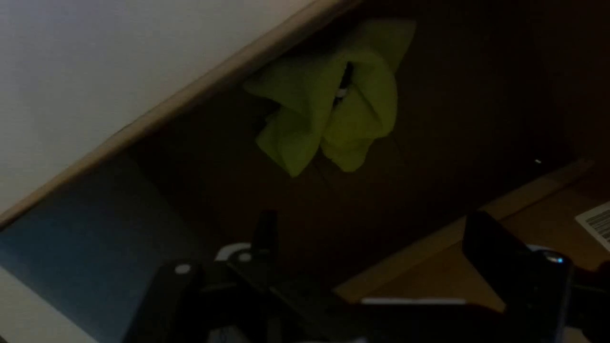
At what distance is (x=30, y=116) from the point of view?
1.445 feet

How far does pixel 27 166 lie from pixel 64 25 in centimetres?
19.8

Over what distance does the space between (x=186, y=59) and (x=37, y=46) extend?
16.8 cm

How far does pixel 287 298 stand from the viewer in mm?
88

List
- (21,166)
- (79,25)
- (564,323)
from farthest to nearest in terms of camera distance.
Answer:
(21,166), (79,25), (564,323)

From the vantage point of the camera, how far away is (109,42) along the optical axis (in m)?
0.41

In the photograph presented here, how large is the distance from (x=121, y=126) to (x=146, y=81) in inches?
2.77

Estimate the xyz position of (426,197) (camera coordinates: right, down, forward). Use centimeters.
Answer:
(16.6, 3.3, 47.9)

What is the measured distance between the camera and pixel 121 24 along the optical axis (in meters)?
0.41

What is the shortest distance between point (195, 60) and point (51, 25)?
161 millimetres

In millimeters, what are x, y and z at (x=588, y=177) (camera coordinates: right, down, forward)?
(315, 5, 390)

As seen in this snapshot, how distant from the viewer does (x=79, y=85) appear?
431 millimetres

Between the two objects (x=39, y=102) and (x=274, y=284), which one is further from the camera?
(x=39, y=102)

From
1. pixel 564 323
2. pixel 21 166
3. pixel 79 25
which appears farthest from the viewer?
pixel 21 166

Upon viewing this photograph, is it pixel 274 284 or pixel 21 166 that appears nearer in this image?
pixel 274 284

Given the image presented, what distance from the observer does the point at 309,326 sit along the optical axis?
0.08 meters

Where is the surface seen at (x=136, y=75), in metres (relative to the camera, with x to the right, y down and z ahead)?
(-0.209, -0.120, 0.432)

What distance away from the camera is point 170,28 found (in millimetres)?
413

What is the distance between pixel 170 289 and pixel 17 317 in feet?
2.16

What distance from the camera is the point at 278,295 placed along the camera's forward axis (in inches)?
3.54

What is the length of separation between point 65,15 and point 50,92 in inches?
3.77

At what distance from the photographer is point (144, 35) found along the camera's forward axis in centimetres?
41.3

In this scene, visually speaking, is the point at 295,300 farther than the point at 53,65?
No
